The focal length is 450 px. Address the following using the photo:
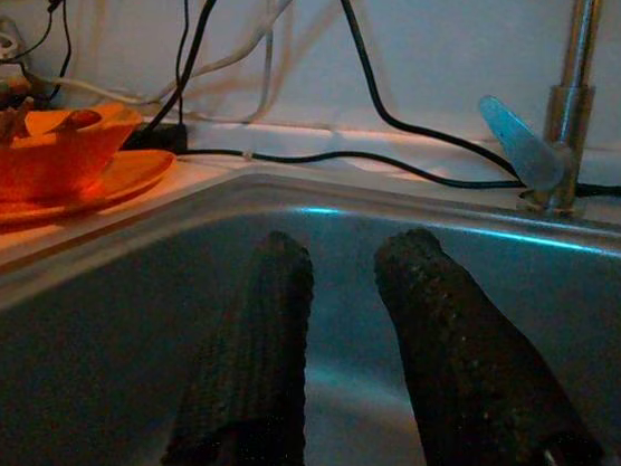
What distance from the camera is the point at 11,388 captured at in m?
0.228

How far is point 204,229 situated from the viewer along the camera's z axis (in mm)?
321

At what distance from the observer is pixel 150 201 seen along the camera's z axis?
354mm

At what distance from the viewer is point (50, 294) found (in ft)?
0.799

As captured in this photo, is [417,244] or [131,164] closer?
[417,244]

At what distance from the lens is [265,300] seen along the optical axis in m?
0.076

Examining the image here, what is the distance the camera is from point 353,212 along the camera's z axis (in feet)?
1.089

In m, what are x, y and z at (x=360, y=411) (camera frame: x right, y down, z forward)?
(0.037, 0.134, 0.343)

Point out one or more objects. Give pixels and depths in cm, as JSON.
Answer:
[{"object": "tap", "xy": [570, 75], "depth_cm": 27.1}]

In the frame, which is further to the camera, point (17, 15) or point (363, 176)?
point (17, 15)

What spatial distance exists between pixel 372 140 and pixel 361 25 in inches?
3.90

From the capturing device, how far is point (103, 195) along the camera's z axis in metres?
0.343

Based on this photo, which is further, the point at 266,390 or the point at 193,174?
the point at 193,174

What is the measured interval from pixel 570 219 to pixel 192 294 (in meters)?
0.257

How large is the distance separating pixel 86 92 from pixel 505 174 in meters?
0.519

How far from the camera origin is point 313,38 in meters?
0.405

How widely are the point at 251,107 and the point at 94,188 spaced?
180mm

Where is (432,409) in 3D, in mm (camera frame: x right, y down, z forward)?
(19, 27, 70)
